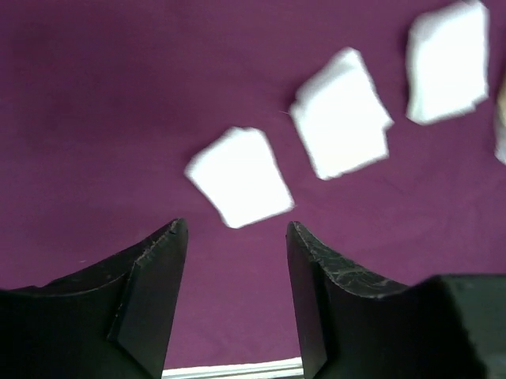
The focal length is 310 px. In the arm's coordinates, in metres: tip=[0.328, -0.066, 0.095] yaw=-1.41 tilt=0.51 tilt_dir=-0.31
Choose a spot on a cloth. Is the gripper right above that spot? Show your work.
Cloth: pixel (447, 63)
Where the gripper would land: (215, 176)
Error right in the picture: about 0.159 m
Error up in the picture: about 0.069 m
Picture right, in the arm's axes = (cos(yaw), sin(yaw)) = (cos(-1.41), sin(-1.41)) = (0.160, -0.987)
Picture up, in the arm's axes = (-sin(yaw), cos(yaw)) = (0.987, 0.160)
Move = error right * picture right + error up * picture up = 0.159 * (0.160, -0.987) + 0.069 * (0.987, 0.160) = (0.094, -0.146) m
New position = tip + move = (0.328, -0.066) + (0.094, -0.146) = (0.422, -0.212) m
Length of the move = sqrt(0.094^2 + (-0.146)^2) = 0.174 m
Lined up (within 0.02 m)? 0.174 >= 0.02, so no
